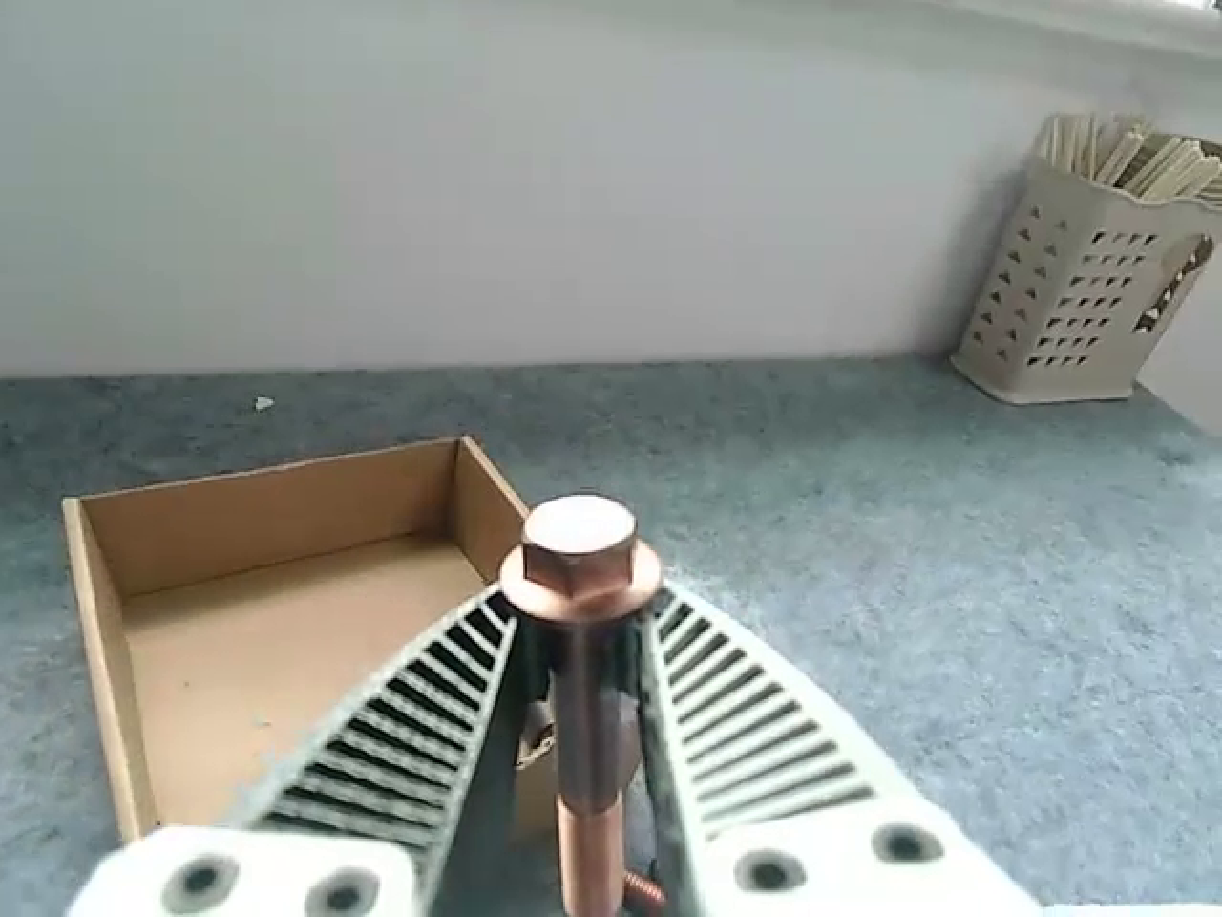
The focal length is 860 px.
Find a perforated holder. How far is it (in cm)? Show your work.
Position in the image: (1096, 268)
Edge pixels: (1042, 401), (1128, 193)
Apparent size = sqrt((1128 - 1042)**2 + (401 - 193)**2) = 225 px
True size ~ 15.5 cm
Distance from the camera = focal length * true size / apparent size = 860 * 15.5 / 225 = 59.2 cm
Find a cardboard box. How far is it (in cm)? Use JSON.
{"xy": [243, 597], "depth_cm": 33.5}
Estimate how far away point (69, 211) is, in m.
0.387
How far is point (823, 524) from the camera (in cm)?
45.6
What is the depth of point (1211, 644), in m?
0.438
